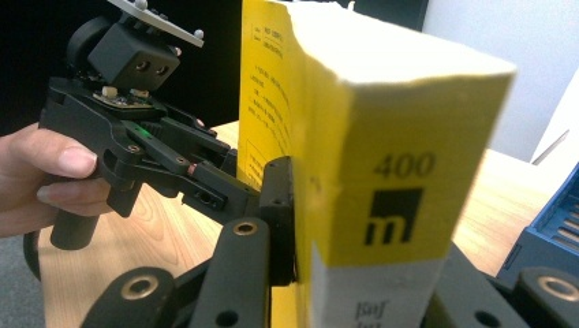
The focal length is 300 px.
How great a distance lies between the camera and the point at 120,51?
17.4cm

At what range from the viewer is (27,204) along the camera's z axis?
0.635ft

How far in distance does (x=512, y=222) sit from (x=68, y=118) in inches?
16.75

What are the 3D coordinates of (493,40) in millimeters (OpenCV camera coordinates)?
(1066, -642, 1534)

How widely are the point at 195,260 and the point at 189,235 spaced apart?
37 mm

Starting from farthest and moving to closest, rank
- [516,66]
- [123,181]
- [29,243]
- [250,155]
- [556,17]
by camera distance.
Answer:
[516,66] → [556,17] → [29,243] → [250,155] → [123,181]

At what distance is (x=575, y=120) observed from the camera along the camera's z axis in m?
1.31

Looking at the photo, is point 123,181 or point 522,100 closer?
point 123,181

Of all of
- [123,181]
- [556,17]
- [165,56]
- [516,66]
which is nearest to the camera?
[123,181]

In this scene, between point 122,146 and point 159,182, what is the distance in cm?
2.4

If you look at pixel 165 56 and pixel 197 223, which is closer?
pixel 165 56

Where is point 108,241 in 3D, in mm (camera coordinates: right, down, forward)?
(-185, 80, 302)

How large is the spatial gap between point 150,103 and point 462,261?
0.21 metres

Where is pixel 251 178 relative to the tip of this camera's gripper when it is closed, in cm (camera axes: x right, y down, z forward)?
(-3.1, 0.2, 6.4)

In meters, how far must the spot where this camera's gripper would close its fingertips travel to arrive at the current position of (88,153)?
0.12

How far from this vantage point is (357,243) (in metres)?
0.04

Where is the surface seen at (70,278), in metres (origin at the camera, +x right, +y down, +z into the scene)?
(-0.195, 0.102, 0.262)

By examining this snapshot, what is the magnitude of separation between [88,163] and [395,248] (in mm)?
159

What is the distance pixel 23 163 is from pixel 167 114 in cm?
8.6

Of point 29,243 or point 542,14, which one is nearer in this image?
point 29,243

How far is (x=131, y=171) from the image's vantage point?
0.14 m

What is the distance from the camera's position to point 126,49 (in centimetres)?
17.4

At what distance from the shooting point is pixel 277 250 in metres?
0.08

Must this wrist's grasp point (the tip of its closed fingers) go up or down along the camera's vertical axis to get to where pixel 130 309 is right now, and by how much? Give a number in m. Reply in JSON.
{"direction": "down", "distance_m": 0.018}

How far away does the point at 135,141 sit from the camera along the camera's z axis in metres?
0.15

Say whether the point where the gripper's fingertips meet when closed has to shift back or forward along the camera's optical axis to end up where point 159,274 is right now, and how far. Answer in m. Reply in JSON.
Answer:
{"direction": "back", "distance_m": 0.053}

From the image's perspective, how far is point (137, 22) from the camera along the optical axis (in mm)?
184
